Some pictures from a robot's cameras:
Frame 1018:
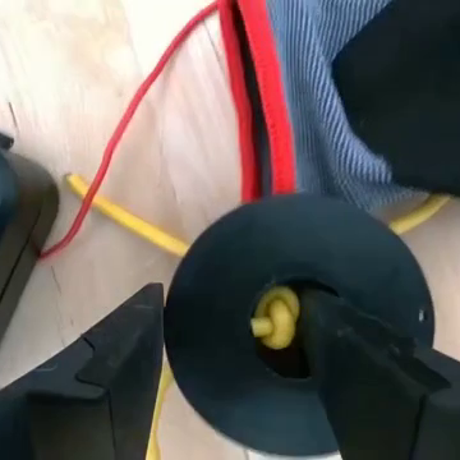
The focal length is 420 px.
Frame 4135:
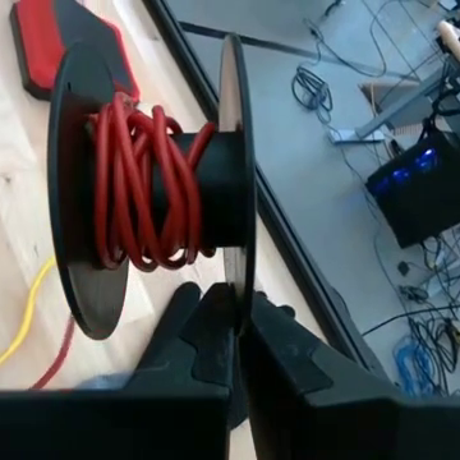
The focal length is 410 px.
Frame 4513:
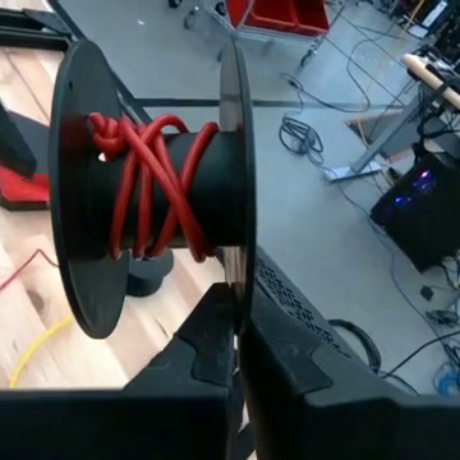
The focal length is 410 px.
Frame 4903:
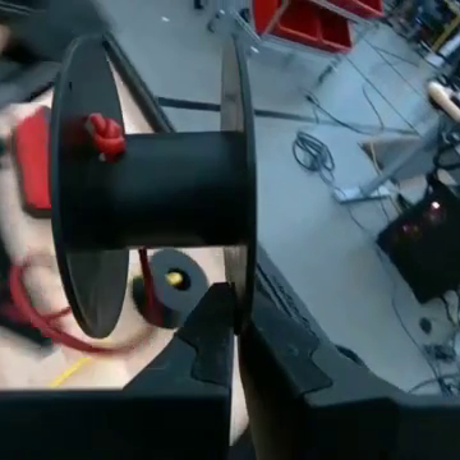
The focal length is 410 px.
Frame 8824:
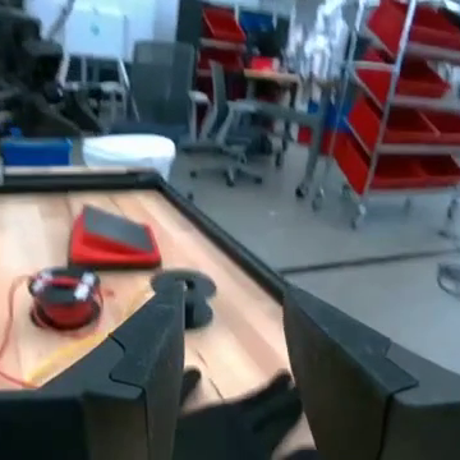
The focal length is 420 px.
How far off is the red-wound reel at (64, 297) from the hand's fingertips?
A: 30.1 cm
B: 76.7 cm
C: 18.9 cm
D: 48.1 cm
A

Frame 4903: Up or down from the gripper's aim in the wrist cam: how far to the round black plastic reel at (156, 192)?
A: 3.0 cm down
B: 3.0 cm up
B

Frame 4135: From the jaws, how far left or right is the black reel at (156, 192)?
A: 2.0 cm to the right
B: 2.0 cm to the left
B

